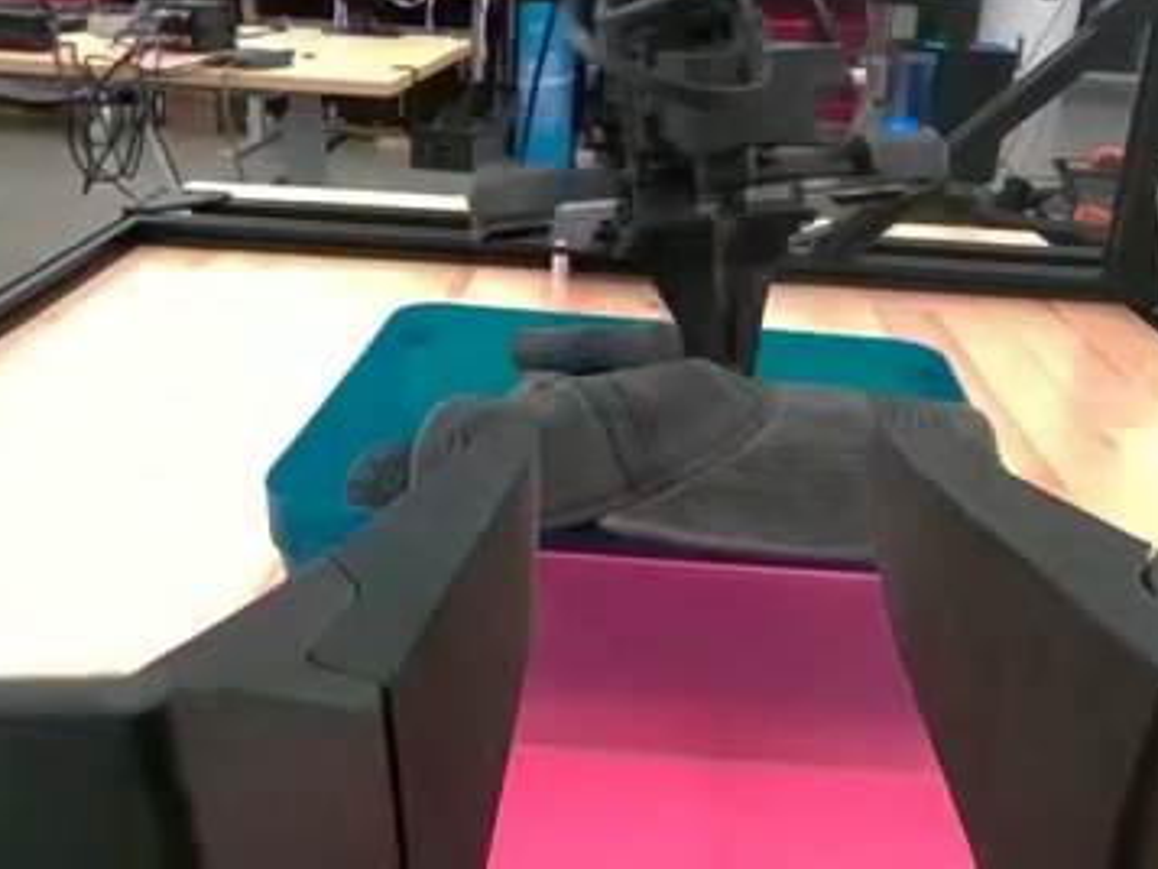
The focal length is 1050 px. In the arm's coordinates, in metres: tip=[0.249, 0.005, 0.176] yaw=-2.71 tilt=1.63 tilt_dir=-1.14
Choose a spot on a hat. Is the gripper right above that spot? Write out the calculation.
Hat: pixel (660, 445)
Spot straight below the gripper: below the image
Error right in the image ≈ 0.010 m
Error up in the image ≈ 0.204 m
Image right, in the arm's axes = (cos(yaw), sin(yaw)) = (cos(-2.71), sin(-2.71)) = (-0.908, -0.418)
Image up, in the arm's axes = (-sin(yaw), cos(yaw)) = (0.418, -0.908)
Move = error right × image right + error up × image up = 0.010 × (-0.908, -0.418) + 0.204 × (0.418, -0.908) = (0.076, -0.189) m
Target = tip + move = (0.249, 0.005) + (0.076, -0.189) = (0.325, -0.184) m
Length of the move = √(0.076² + (-0.189)²) = 0.204 m
Lined up (within 0.02 m)? 0.204 ≥ 0.02, so no
